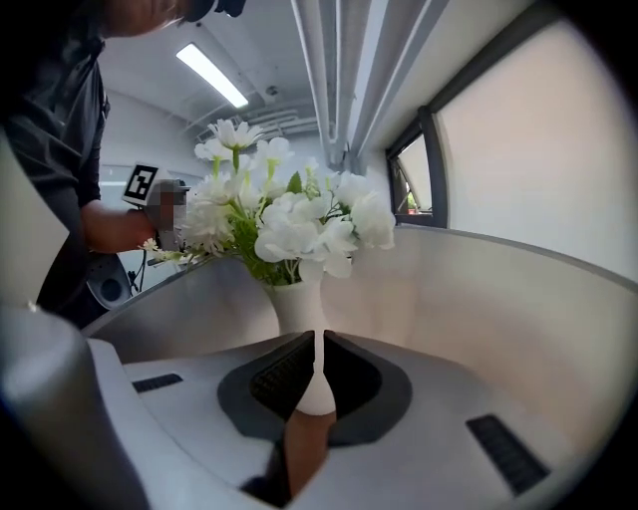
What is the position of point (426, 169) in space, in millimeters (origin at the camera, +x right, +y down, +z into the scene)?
(982, -802, 1093)

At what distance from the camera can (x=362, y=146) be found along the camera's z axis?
175.7 cm

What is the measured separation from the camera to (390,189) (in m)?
1.679

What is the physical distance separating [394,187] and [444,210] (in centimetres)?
91.3

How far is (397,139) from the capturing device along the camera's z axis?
48.30 inches

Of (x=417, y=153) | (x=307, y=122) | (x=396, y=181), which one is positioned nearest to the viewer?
(x=417, y=153)

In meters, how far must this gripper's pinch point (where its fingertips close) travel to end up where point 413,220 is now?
1.617

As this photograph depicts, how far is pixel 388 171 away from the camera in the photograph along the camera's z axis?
1621 millimetres

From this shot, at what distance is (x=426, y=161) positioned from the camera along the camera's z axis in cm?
103.5

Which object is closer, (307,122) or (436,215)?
(436,215)

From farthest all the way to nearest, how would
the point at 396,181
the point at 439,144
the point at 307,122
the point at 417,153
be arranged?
the point at 307,122
the point at 396,181
the point at 417,153
the point at 439,144

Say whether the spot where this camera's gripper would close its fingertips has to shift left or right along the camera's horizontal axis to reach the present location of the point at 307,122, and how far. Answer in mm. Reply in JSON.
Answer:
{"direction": "left", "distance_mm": 174}

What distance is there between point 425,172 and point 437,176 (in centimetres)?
42.1

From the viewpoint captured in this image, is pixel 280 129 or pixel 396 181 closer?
pixel 396 181

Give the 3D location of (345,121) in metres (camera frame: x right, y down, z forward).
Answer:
(0.266, -1.358, 1.186)

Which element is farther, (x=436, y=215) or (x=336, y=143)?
(x=336, y=143)

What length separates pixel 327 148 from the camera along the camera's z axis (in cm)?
187.3

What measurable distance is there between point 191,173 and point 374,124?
331.2cm

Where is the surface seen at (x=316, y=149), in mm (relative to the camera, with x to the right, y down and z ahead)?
(-39, -2006, 2462)

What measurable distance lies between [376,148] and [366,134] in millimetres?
222

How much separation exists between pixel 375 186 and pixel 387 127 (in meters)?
0.739

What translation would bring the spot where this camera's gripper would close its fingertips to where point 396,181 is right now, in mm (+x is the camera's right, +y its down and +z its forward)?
(945, -970, 1490)

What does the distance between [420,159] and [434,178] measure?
0.449 m

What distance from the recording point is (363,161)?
6.022 ft

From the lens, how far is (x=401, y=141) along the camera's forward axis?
116.1cm

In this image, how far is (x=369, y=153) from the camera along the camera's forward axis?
160.3 cm
